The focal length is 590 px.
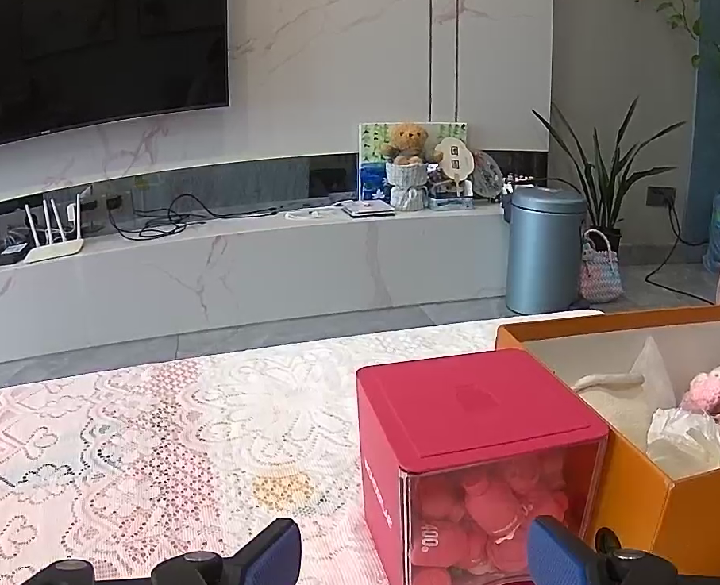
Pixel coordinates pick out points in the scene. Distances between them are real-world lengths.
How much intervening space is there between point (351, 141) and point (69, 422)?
1.633 meters

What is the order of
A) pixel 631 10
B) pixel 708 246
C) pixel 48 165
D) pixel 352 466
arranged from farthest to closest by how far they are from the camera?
pixel 708 246
pixel 631 10
pixel 48 165
pixel 352 466

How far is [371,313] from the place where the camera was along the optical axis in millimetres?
1920

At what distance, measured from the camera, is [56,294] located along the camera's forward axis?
65.83 inches

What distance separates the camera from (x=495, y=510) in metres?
0.291

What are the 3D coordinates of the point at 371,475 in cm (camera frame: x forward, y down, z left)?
(34.7, 11.0, -0.6)

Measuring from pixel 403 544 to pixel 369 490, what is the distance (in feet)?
0.252

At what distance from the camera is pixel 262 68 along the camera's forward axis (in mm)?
1860

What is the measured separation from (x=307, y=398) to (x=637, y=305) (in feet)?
5.664

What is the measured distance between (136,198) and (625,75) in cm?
192.0

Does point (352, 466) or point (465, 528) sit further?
point (352, 466)

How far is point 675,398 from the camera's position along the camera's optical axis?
0.489 metres

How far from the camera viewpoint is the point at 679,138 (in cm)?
227.3

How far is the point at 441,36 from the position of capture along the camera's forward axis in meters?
1.954

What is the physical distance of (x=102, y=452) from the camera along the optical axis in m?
0.484

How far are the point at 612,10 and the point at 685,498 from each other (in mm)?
2354

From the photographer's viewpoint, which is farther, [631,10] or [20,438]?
[631,10]

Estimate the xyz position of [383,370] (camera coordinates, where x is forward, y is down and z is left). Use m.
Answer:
(0.361, 0.048, -0.014)

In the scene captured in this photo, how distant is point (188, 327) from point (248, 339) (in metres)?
0.206

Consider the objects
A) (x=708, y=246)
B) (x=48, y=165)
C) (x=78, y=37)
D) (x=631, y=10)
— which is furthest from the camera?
(x=708, y=246)

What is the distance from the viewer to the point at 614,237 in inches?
81.57

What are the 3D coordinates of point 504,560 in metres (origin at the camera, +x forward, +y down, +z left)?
(0.299, 0.149, -0.080)
